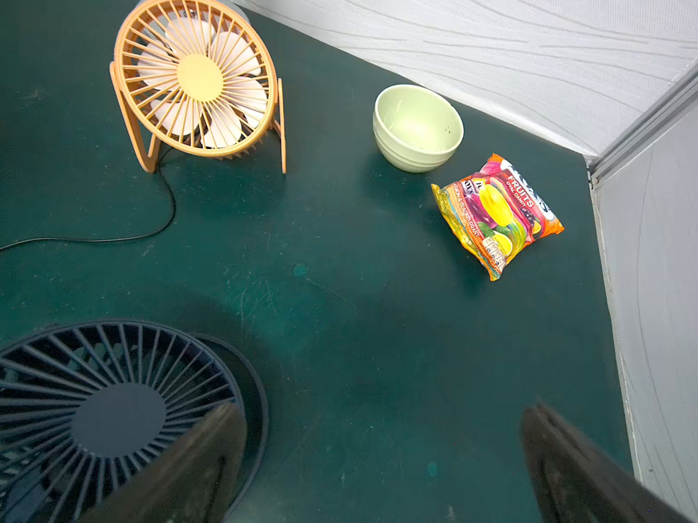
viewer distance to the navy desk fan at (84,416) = 0.16 metres.
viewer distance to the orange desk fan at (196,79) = 0.29 metres.
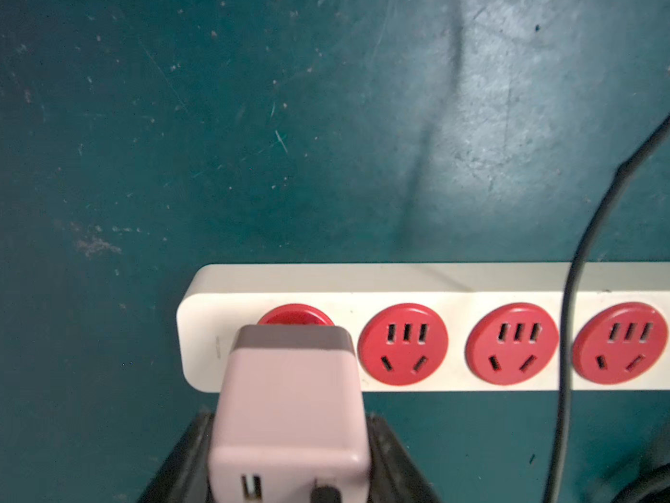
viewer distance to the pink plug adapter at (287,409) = 0.08 metres.
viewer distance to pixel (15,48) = 0.11 metres.
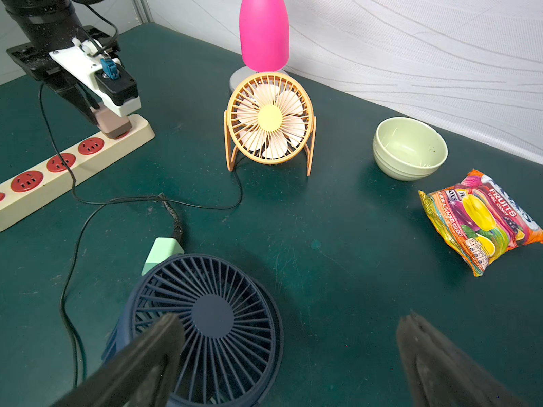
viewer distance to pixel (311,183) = 0.40 metres.
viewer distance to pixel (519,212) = 0.31 metres.
